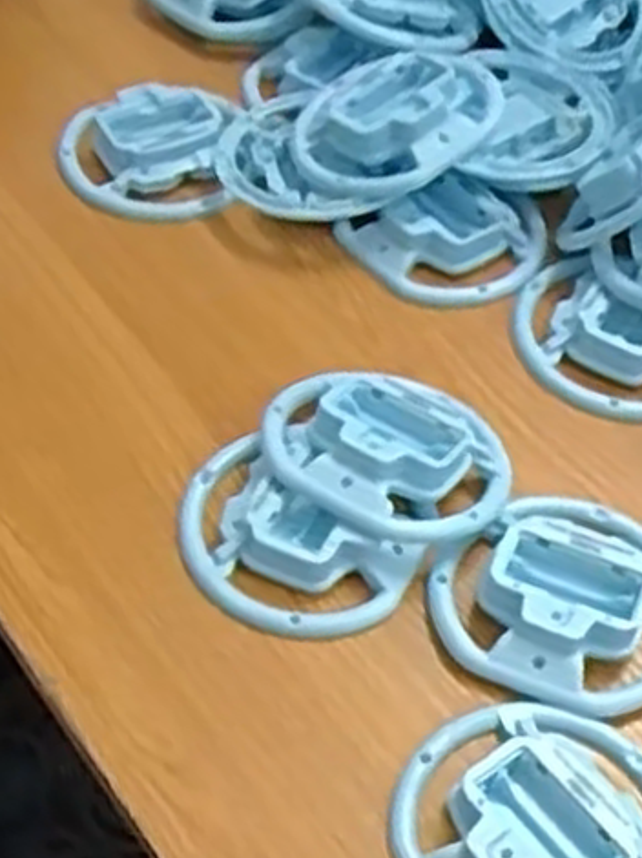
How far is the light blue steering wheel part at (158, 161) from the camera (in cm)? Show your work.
Opposite edges: (55, 153), (216, 152)
Physical span: about 8.2 cm
Apparent span = sqrt((216 - 55)^2 + (153 - 152)^2) = 161 px
Focal length: about 1270 px
Distance from the camera = focal length * physical span / apparent span = 1270 * 8.2 / 161 = 64.7 cm
